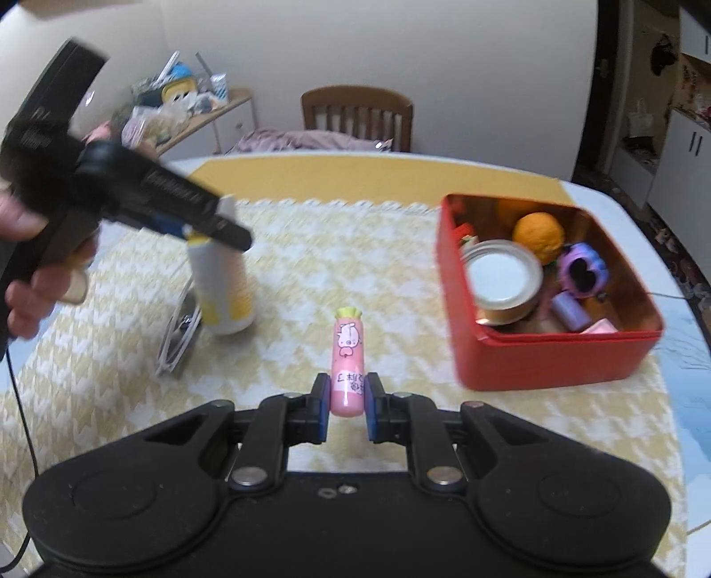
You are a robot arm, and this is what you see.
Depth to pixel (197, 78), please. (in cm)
90.2
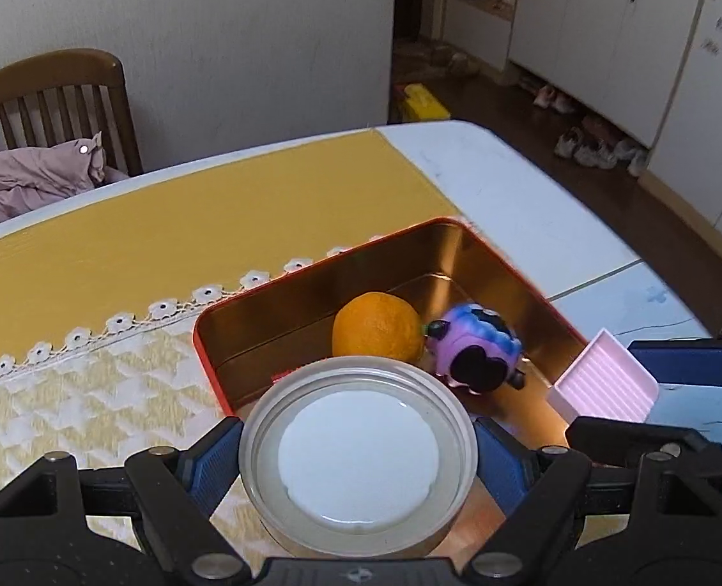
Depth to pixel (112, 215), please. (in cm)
39.7
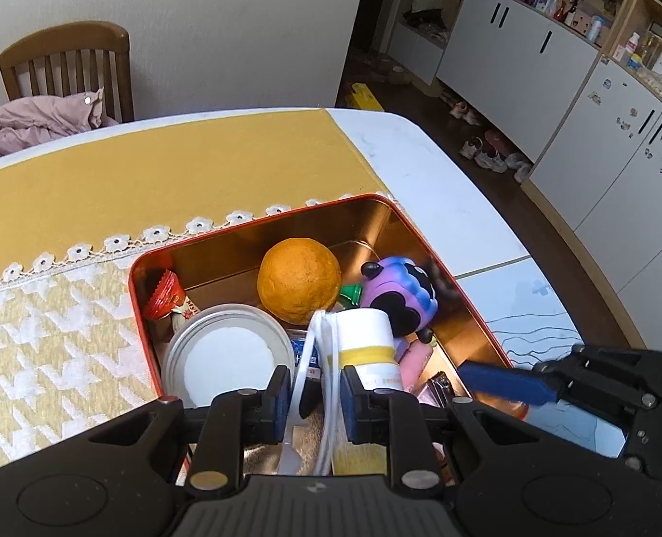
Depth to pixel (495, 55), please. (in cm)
169.3
